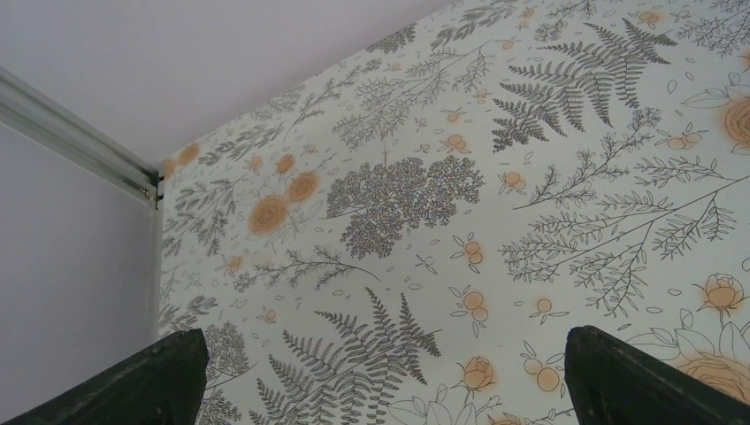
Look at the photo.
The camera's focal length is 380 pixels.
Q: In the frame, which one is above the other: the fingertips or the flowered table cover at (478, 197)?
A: The flowered table cover at (478, 197).
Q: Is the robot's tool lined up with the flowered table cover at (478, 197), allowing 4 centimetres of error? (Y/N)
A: N
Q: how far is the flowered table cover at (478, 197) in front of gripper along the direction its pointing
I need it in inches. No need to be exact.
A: Approx. 7 inches.
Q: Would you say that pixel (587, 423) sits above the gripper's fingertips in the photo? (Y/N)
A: N.
